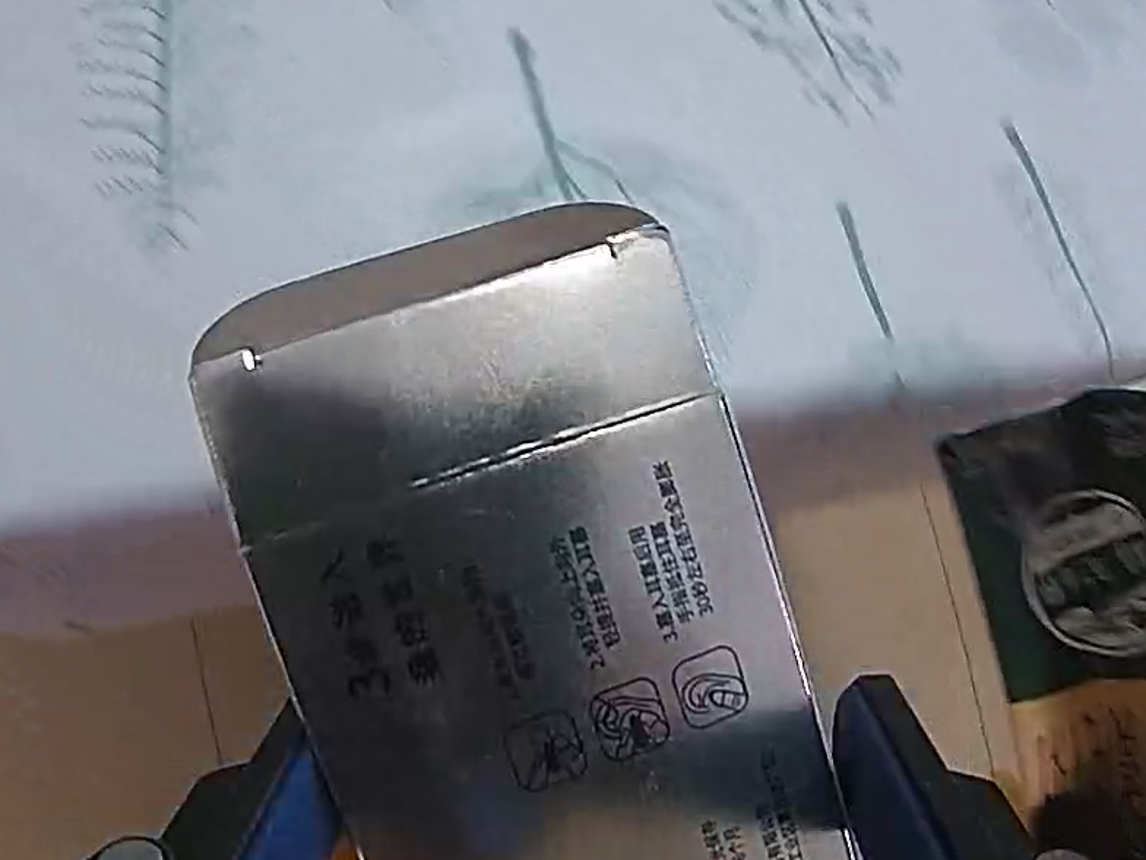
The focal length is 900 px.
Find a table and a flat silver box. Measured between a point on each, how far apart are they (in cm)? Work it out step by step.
Table: at (357, 88), depth: about 23.9 cm
Flat silver box: at (503, 626), depth: about 10.3 cm
Gap in the image plane: about 13.9 cm
Depth gap = 23.9 - 10.3 = 13.6 cm
Straight-line distance = sqrt(gap in the image plane^2 + depth gap^2) = sqrt(13.9^2 + 13.6^2) = 19.4 cm
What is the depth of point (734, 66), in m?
0.261
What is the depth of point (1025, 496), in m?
0.160
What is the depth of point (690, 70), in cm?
25.7
